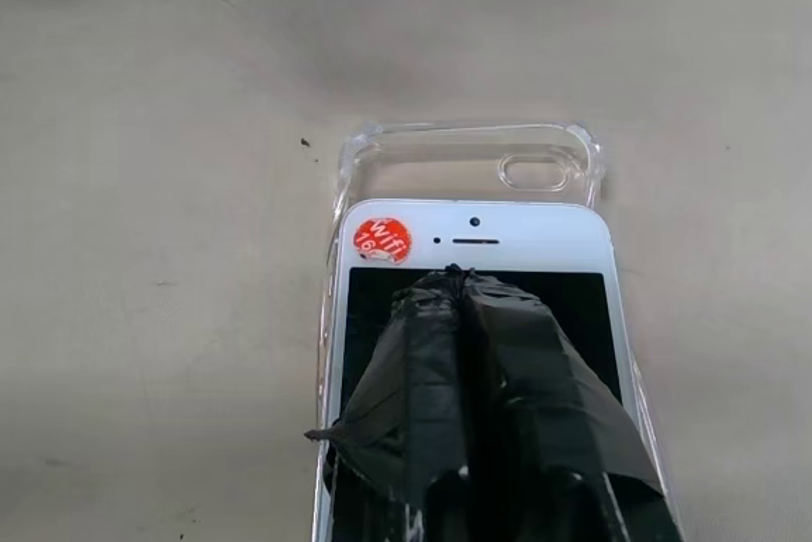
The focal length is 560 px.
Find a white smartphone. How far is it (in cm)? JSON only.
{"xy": [548, 248], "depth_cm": 11.5}
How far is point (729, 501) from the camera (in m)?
0.105
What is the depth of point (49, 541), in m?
0.099
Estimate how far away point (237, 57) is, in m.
0.140
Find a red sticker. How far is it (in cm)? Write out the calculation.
Location: (382, 240)
Opposite edges: (354, 234), (411, 243)
Apparent size = √((411 − 354)² + (243 − 234)²) = 58 px
Real size ≈ 1.2 cm
Depth = focal length × real size / apparent size = 560 × 1.2 / 58 = 11.6 cm
